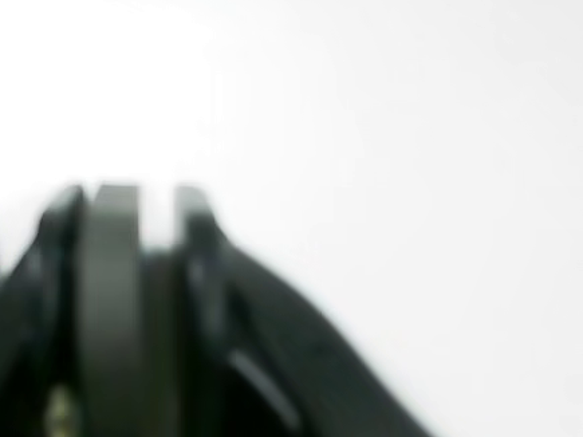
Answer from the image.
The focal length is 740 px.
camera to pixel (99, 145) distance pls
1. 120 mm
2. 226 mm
1

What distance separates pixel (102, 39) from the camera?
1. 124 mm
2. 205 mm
1

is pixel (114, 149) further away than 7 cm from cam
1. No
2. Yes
2

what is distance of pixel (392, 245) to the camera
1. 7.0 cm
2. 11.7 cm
2

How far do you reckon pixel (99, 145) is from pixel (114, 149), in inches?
0.1 in

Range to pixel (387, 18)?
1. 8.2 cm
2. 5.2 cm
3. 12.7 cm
3

